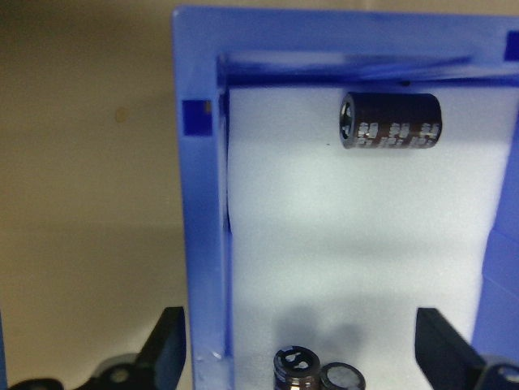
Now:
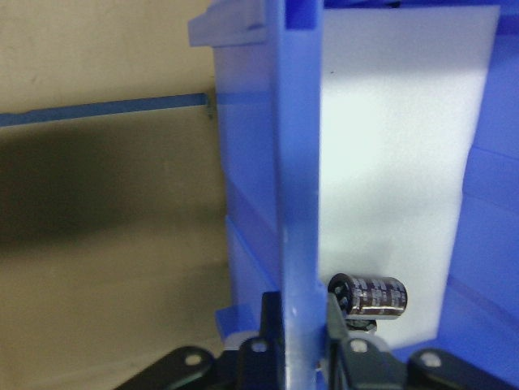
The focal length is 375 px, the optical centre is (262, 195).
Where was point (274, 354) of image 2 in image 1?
on the gripper
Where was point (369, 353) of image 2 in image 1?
on the gripper
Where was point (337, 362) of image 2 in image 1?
on the gripper
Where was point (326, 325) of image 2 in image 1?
on the gripper
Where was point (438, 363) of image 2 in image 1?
on the gripper
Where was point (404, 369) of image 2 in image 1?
on the gripper
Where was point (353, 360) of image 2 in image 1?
on the gripper
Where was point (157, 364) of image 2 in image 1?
on the gripper
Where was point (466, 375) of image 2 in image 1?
on the gripper
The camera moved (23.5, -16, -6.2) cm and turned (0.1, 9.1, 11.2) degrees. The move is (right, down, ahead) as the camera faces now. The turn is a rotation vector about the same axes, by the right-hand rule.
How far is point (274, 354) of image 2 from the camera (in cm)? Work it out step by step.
Match in image 1: it moves with the camera, so can't triangulate
Depth by eye: about 10.9 cm
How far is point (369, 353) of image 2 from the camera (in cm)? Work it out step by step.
Match in image 1: it moves with the camera, so can't triangulate
Depth by eye: about 10.6 cm
